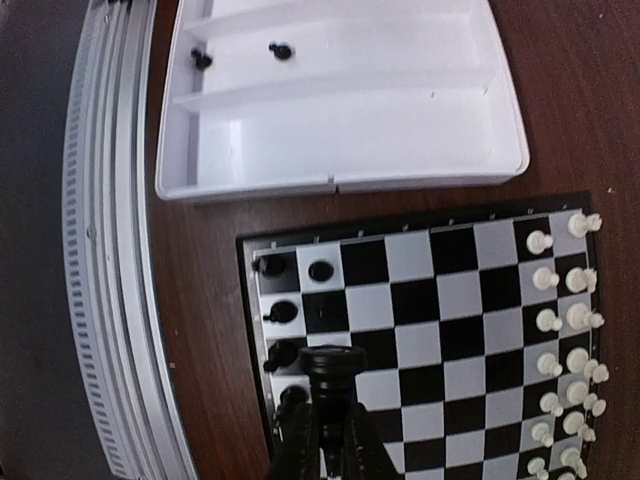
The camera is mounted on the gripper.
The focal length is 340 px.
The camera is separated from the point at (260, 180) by 26.3 centimeters.
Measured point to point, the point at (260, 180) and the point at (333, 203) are 6.1 centimeters apart.
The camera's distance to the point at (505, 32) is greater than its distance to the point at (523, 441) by 3.5 centimeters.
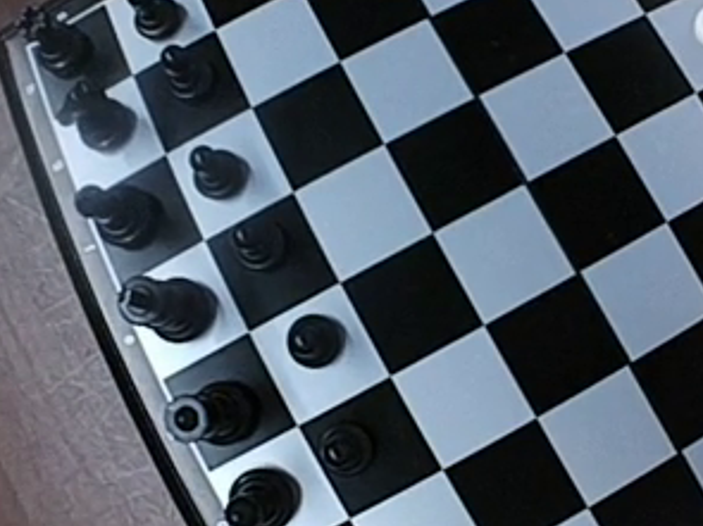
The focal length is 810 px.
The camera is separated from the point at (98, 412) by 26.2 centimeters.
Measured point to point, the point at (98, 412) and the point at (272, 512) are 7.5 centimeters apart.
